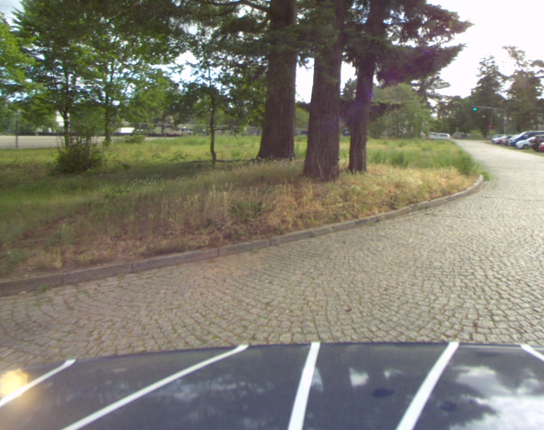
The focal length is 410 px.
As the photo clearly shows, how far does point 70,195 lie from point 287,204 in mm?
5060

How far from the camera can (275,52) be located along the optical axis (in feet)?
22.7

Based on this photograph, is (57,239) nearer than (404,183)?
Yes

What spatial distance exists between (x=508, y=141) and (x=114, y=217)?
183ft

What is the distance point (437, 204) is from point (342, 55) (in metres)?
4.09

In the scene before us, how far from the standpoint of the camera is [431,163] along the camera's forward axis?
677 inches

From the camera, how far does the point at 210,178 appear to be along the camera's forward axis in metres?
10.2

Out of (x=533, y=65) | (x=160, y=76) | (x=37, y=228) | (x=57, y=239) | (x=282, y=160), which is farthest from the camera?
(x=533, y=65)

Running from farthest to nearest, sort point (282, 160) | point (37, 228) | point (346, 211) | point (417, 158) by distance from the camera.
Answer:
point (417, 158), point (282, 160), point (346, 211), point (37, 228)

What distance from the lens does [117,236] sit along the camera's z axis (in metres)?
6.24

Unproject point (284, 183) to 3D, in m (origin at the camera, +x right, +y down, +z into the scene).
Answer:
(0.31, -0.71, 8.96)

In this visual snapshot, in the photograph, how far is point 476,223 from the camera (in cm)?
771

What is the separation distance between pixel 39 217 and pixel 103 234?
1.78 metres

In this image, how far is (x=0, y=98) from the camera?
20425 millimetres

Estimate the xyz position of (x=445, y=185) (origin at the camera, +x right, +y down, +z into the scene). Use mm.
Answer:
(5184, -866, 11645)

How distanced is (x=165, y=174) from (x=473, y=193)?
8657 mm

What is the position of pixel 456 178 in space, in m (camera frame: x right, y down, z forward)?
(5.88, -1.13, 12.40)

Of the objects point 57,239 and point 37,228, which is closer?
point 57,239

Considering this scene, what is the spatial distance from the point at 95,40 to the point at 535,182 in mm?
14198

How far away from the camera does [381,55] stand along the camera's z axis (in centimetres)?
796

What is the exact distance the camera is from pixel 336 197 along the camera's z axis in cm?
818

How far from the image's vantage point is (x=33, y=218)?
292 inches

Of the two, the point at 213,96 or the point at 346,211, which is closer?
the point at 346,211
